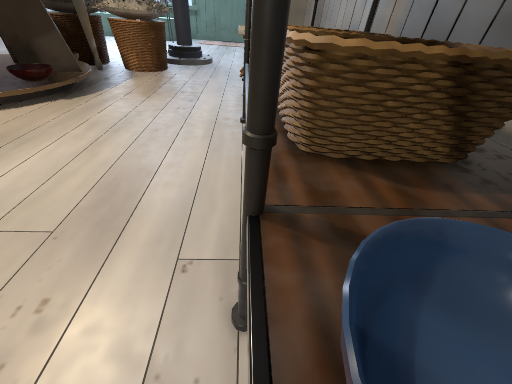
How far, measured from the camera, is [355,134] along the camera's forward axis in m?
0.286

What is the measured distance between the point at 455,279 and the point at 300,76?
0.775 ft

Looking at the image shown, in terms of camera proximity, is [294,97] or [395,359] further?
[294,97]

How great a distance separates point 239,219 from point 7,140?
0.894 meters

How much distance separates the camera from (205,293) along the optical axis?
0.401 metres

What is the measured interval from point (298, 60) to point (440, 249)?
22.6 cm

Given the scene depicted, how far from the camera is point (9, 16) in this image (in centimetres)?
112.5

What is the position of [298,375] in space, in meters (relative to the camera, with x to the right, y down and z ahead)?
(0.023, 0.098, 0.118)

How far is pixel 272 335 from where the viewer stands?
132 millimetres

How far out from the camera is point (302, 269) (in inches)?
6.66

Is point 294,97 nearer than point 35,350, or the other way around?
point 294,97

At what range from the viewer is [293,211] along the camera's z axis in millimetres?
220

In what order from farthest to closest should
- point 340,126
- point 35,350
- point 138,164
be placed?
point 138,164, point 35,350, point 340,126

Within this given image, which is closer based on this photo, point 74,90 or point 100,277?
point 100,277

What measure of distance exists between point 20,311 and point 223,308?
0.324 metres

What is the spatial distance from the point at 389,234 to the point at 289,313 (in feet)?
0.258

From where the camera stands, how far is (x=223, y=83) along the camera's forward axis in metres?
1.651

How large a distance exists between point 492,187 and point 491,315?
0.772 feet

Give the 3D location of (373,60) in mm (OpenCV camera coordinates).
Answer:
(117, -132, 221)

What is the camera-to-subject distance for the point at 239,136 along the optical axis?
93.8 cm

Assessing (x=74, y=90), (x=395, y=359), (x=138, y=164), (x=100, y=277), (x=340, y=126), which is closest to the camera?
(x=395, y=359)

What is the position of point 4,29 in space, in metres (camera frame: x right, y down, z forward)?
(-1.302, -0.841, 1.146)

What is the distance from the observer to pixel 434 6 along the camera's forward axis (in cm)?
60.9
